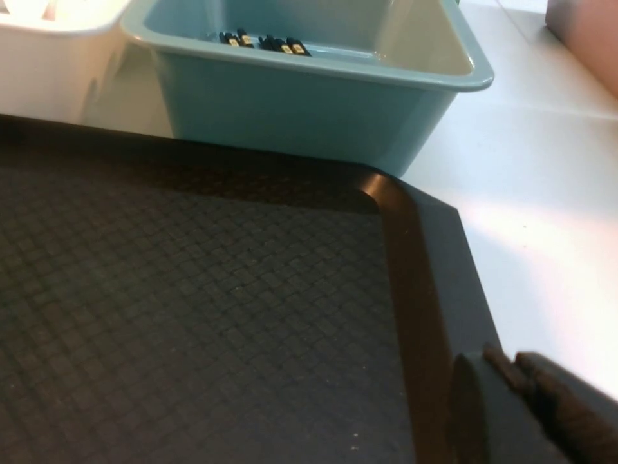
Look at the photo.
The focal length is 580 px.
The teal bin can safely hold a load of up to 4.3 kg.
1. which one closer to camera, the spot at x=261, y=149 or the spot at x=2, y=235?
The spot at x=2, y=235
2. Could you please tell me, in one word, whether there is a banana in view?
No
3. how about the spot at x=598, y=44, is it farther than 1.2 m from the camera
No
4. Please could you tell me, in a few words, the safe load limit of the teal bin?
Up to 4.3 kg
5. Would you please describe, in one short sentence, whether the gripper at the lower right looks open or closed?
The gripper looks closed, with its tips close together.
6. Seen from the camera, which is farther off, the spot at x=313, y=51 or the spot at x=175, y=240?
The spot at x=313, y=51
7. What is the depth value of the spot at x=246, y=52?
0.349 m
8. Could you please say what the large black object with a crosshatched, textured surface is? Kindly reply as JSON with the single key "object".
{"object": "tray"}
